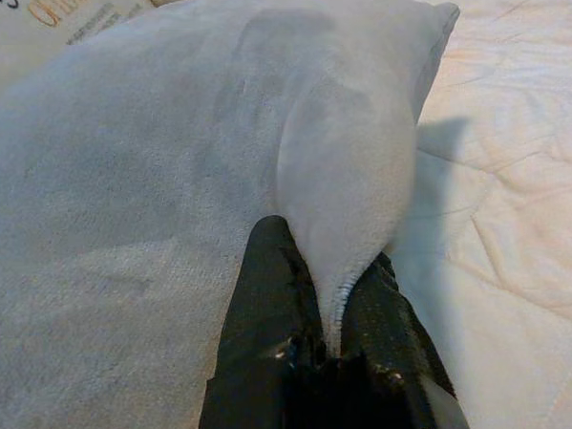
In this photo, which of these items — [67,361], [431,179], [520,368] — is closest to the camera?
[67,361]

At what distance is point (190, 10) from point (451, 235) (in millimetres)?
212

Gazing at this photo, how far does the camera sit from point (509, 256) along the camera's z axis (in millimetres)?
240

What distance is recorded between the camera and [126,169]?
0.112 meters

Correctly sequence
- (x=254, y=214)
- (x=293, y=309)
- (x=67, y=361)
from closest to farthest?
1. (x=293, y=309)
2. (x=67, y=361)
3. (x=254, y=214)

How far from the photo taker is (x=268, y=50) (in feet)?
0.454

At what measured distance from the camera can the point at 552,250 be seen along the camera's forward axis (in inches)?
9.17

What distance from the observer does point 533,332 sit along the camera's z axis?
209 millimetres

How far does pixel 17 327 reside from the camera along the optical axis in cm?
8.3

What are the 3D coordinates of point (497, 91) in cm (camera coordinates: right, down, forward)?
(19.7, -11.5, 35.8)

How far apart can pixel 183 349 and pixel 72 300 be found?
30 millimetres

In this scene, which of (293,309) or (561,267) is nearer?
(293,309)

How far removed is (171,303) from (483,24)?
1.691 ft

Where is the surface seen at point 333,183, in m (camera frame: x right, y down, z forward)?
(0.010, -0.007, 0.084)

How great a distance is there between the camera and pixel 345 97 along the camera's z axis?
106mm

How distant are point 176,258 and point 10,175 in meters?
0.056

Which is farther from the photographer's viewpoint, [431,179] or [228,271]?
[431,179]

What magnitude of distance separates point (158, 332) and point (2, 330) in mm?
33

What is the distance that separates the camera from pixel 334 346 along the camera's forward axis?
0.062m

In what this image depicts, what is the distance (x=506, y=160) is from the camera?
0.295 metres

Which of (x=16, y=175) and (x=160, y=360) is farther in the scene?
(x=16, y=175)

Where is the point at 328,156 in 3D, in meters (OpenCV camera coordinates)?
(0.010, -0.014, 0.092)

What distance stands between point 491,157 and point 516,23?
234 millimetres
